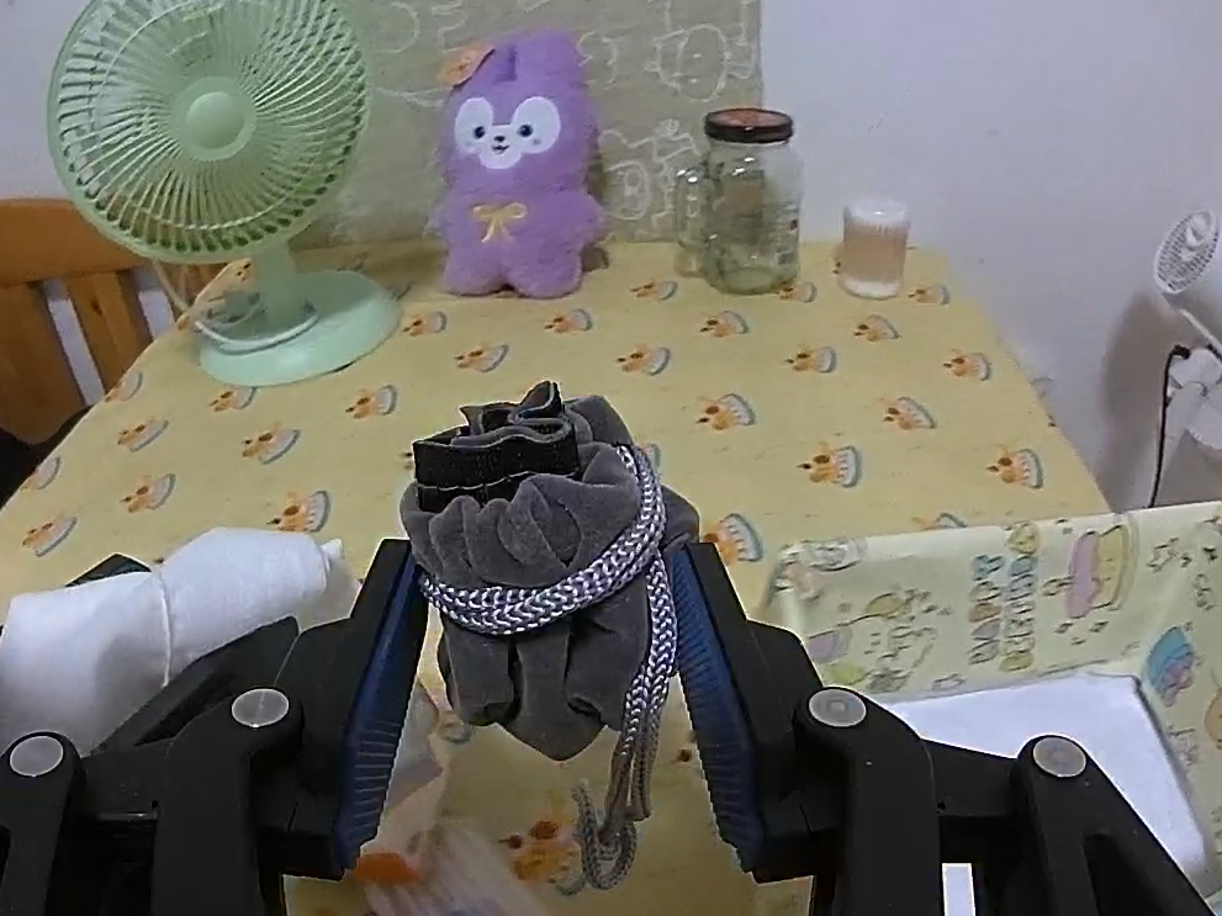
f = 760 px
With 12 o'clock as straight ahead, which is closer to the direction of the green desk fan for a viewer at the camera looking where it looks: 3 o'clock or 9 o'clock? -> 9 o'clock
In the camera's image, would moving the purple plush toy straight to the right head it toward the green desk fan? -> no
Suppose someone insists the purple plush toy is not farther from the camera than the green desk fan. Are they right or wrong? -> wrong
